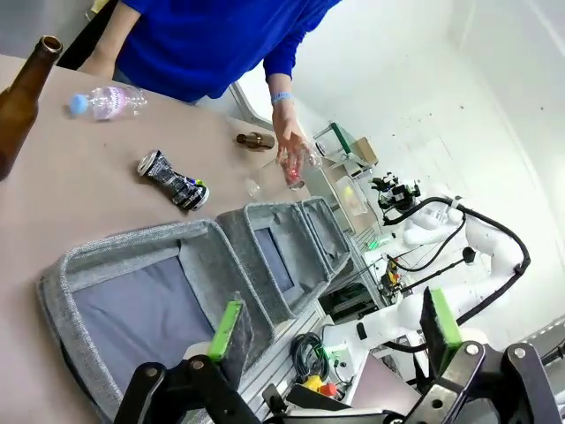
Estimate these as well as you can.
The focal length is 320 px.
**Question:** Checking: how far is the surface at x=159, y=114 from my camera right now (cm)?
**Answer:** 64.4 cm

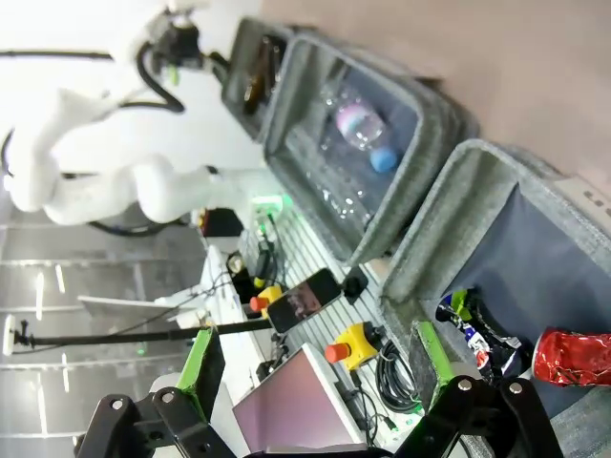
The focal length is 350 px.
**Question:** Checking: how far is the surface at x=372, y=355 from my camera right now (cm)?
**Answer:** 64.3 cm

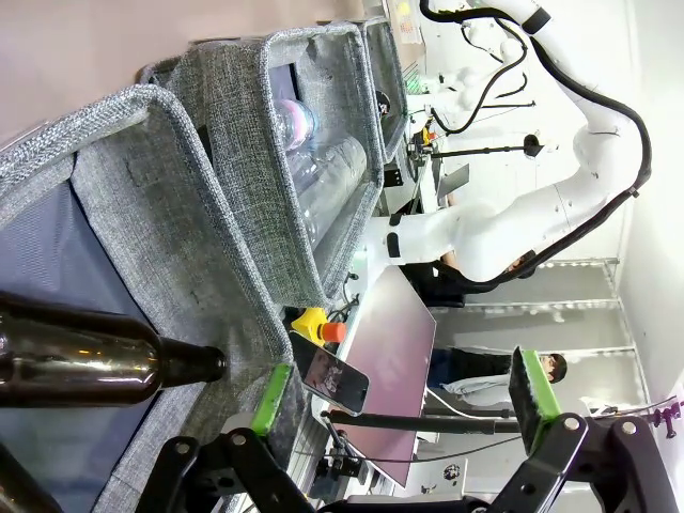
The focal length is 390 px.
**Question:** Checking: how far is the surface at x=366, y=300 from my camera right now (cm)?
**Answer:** 100.0 cm

